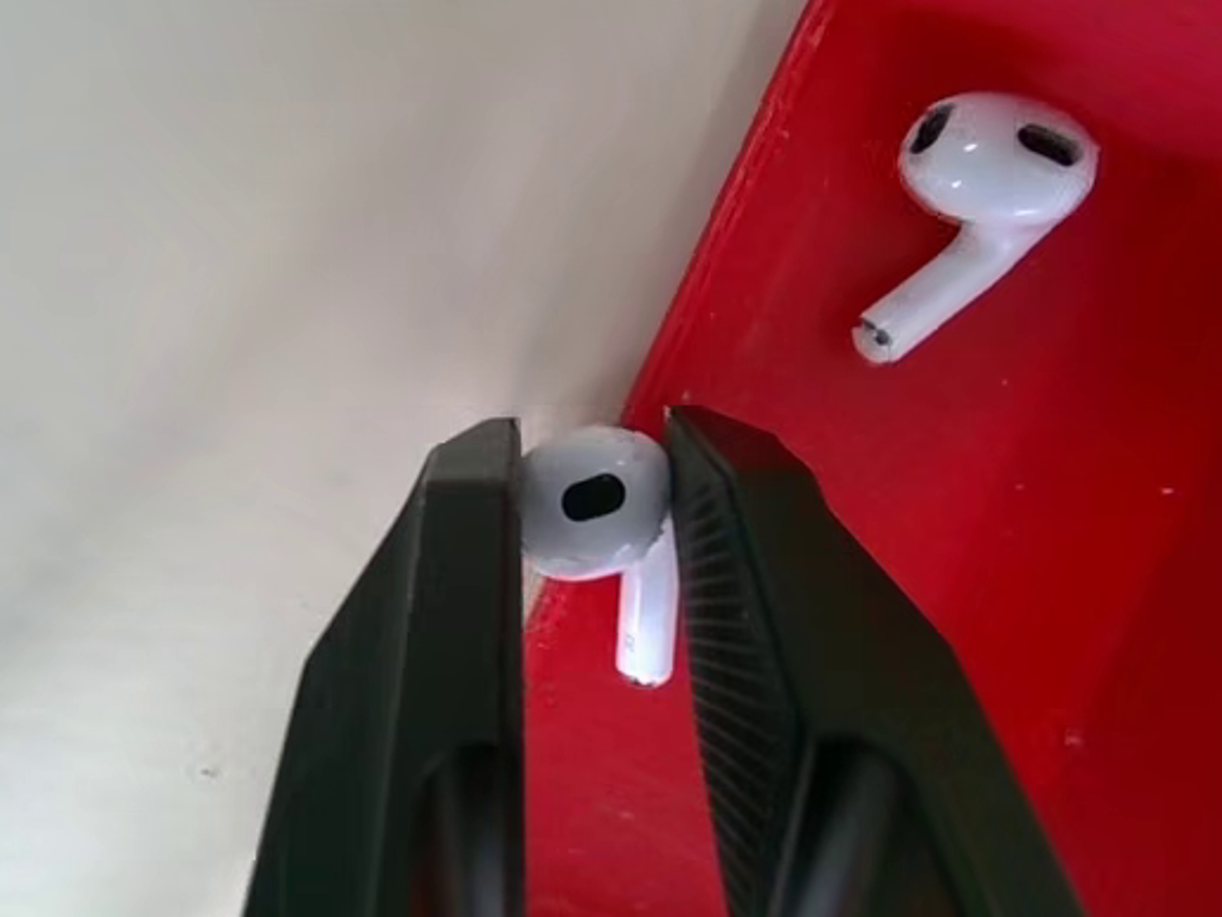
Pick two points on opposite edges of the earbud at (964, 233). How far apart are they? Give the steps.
Actual size ~ 1.7 cm
Opposite edges: (900, 163), (1001, 273)
Size in the image = sqrt((1001 - 900)**2 + (273 - 163)**2) = 149 px
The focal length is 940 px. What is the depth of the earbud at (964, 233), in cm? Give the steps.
Distance = focal length * actual size / size in the image = 940 * 1.7 / 149 = 10.7 cm
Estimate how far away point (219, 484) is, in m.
0.114
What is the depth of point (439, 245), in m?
0.110
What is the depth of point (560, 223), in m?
0.110
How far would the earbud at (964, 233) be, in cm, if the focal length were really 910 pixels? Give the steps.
Distance = focal length * actual size / size in the image = 910 * 1.7 / 149 = 10.4 cm
